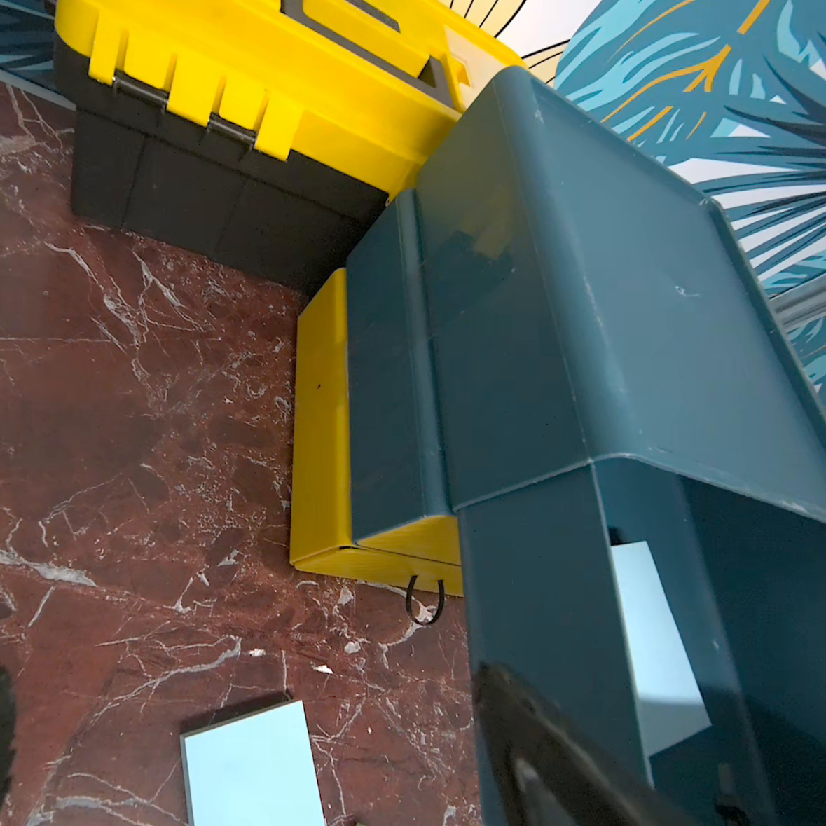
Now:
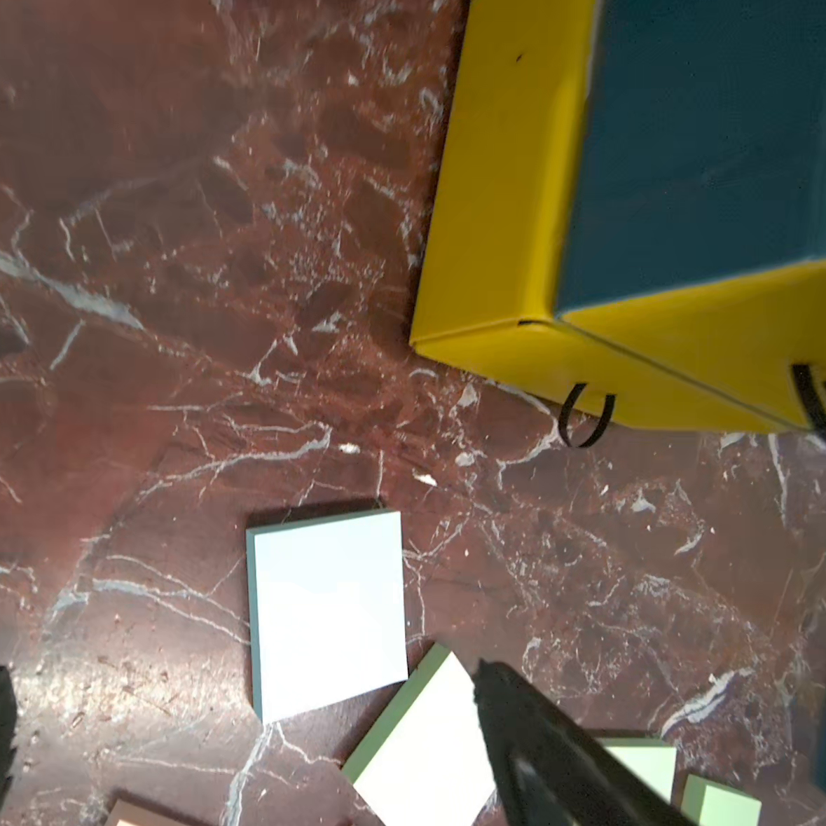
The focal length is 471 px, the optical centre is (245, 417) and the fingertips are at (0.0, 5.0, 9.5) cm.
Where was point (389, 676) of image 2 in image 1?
out of view
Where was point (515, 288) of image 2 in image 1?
[333, 526]
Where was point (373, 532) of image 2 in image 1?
[282, 722]
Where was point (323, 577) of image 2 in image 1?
[245, 769]
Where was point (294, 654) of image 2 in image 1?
out of view
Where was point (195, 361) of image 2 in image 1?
[133, 603]
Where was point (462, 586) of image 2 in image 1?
[371, 763]
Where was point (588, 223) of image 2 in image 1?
[359, 486]
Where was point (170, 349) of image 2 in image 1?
[115, 597]
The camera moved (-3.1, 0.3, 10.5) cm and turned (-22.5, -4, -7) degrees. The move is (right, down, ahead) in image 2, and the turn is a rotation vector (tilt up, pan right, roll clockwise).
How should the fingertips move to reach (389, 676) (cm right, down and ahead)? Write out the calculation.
In image 1: out of view, so can't triangulate
Estimated depth ≈ 22.8 cm
Right of the camera ≈ 7.0 cm
Down from the camera ≈ 11.7 cm
Offset = (right, down, depth) - fingertips = (7.0, 11.7, 22.8) - (0.0, 5.0, 9.5) = (7.0, 6.7, 13.3) cm
If I closed now, would that point be between the fingertips? no
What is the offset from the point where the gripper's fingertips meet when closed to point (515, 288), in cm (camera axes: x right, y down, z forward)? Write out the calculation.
In image 1: (333, 526)
Lens distortion: small
With the camera's turn undone = (333, 526) rotated by (22.5, 4, 7) degrees = (363, 351)
Parallax in x = 363 - 515 = -152 px
Pixels from centre = 363 - 245 = 118 px
Depth = (focal length × move right - pixels from centre × move ahead) / parallax = (471 × (-3.1) - 118 × 10.5) / (-152) = (-1460.1 - 1239) / (-152) = -2699.1 / (-152) = 17.8 cm
Right of the camera ≈ 10.2 cm
Down from the camera ≈ -4.6 cm
Offset = (right, down, depth) - fingertips = (10.2, -4.6, 17.8) - (0.0, 5.0, 9.5) = (10.2, -9.6, 8.3) cm
If I closed now, would that point be between the fingertips? no
